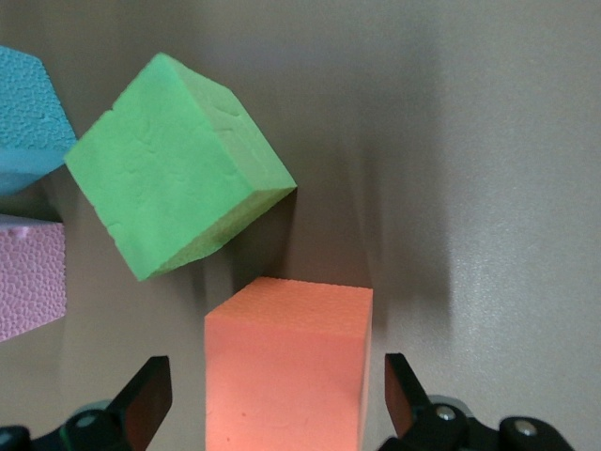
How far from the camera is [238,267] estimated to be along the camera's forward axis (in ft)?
0.62

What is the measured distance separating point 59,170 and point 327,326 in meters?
0.19

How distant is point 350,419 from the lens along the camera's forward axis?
0.403 feet

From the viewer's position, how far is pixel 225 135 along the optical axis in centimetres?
13.0

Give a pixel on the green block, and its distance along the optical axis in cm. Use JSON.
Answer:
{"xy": [179, 165], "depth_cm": 12.6}

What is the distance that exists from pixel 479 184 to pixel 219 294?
5.45 inches

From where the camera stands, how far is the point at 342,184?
17.2cm

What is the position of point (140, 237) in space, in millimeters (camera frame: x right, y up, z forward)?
(-59, -4, 133)

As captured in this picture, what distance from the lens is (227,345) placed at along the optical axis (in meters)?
0.13

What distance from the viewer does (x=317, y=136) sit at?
0.565 feet

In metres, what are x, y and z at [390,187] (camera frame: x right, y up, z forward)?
(0.040, 0.018, 0.167)

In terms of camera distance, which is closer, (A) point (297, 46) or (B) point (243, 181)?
(B) point (243, 181)

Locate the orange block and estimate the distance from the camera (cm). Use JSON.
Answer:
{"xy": [286, 366], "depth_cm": 12.6}

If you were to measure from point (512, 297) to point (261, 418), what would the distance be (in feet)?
0.39

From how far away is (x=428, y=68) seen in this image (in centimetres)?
15.7

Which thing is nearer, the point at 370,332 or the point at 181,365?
the point at 370,332

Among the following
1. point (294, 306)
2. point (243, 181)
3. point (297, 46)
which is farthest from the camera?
point (297, 46)

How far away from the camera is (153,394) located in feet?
0.43

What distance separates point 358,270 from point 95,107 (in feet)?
0.55
